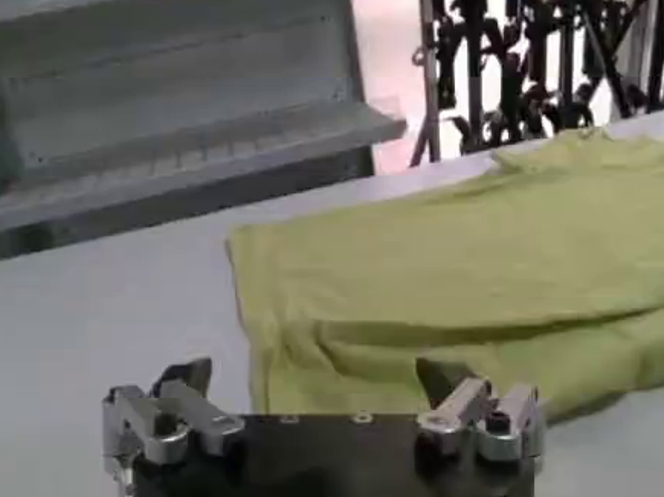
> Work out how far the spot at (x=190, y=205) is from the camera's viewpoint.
Maybe 133.2 cm.
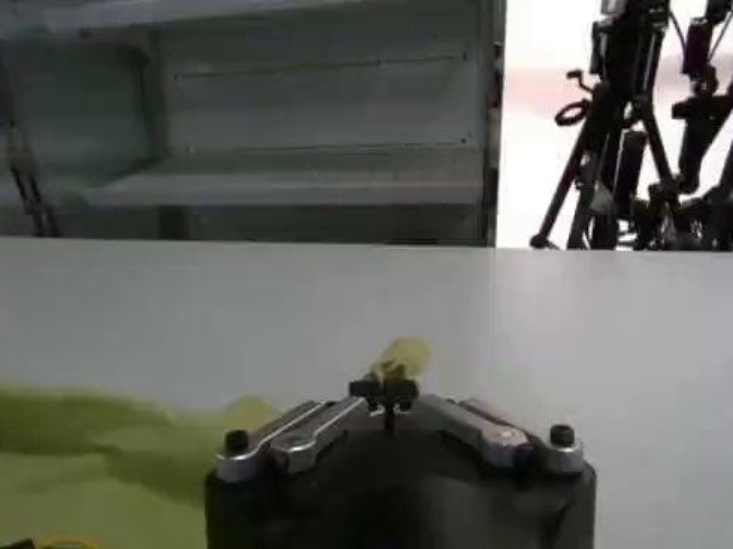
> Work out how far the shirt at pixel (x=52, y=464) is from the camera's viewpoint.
Maybe 26.2 cm.
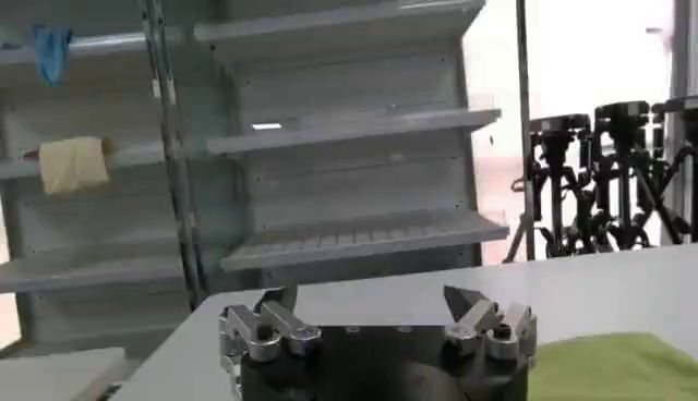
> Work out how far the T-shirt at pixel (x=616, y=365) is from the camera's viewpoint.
Maybe 31.3 cm.
